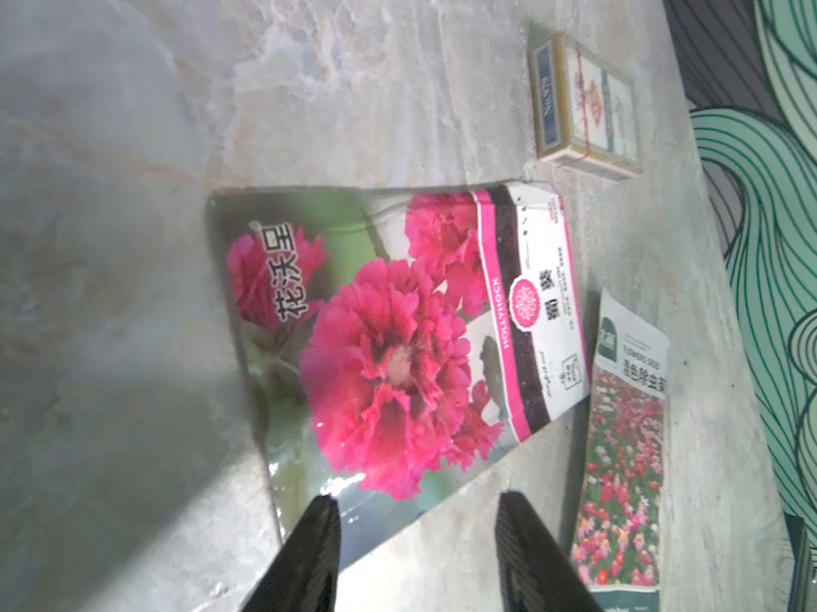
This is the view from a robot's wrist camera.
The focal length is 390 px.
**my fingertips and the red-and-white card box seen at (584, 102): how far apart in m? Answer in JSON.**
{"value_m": 0.205}

